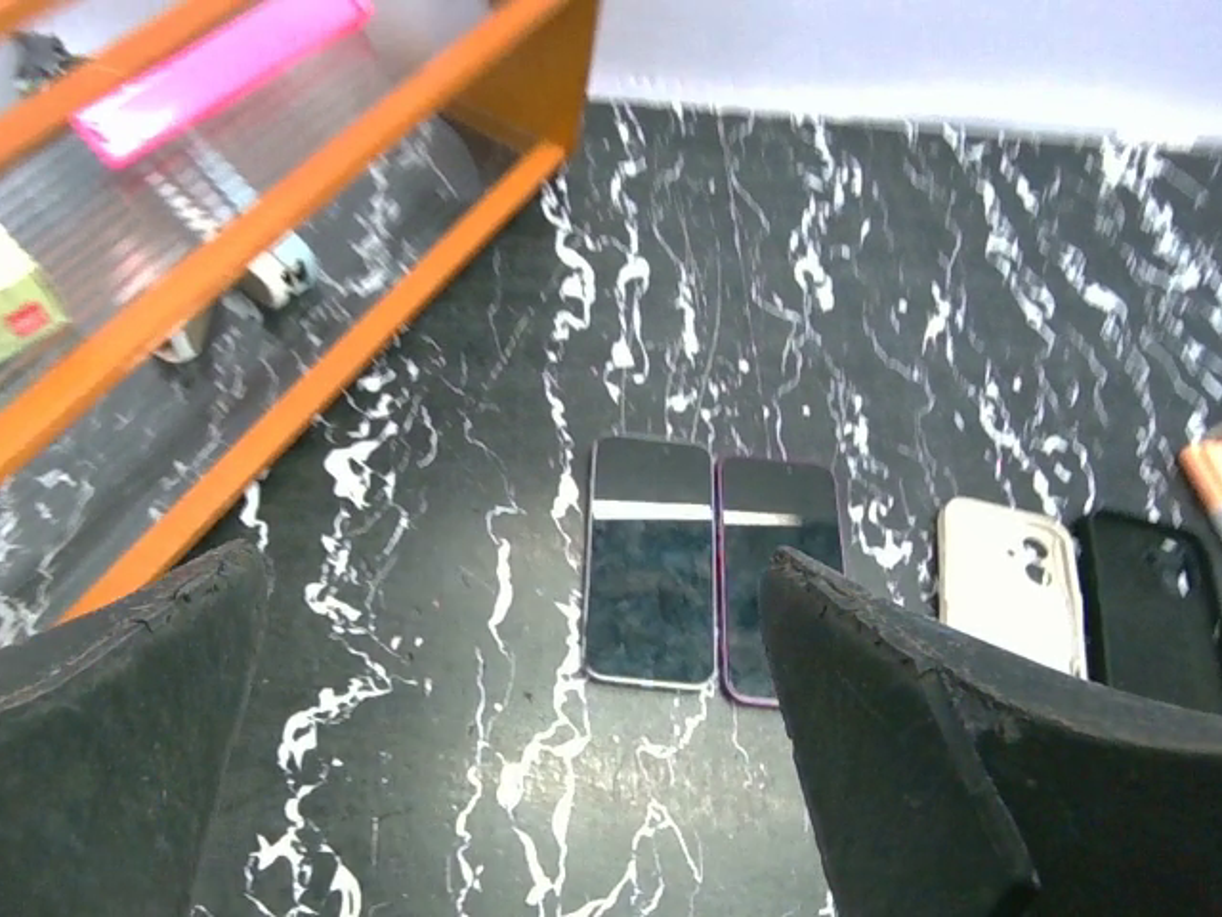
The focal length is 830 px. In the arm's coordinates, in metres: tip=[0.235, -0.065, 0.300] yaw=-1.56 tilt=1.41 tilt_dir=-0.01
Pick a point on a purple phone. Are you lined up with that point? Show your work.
Purple phone: at (778, 495)
Where the gripper would land if lowered straight down: (453, 805)
Gap right in the picture ≈ 0.183 m
Gap up in the picture ≈ 0.170 m
Picture right, in the arm's axes = (cos(yaw), sin(yaw)) = (cos(-1.56), sin(-1.56)) = (0.011, -1.000)
Picture up, in the arm's axes = (-sin(yaw), cos(yaw)) = (1.000, 0.011)
Move = gap right · picture right + gap up · picture up = 0.183 · (0.011, -1.000) + 0.170 · (1.000, 0.011) = (0.172, -0.181) m
Goal = tip + move = (0.235, -0.065) + (0.172, -0.181) = (0.407, -0.246) m
Length of the move = √(0.172² + (-0.181)²) = 0.250 m
Lined up (within 0.02 m)? 0.250 ≥ 0.02, so no
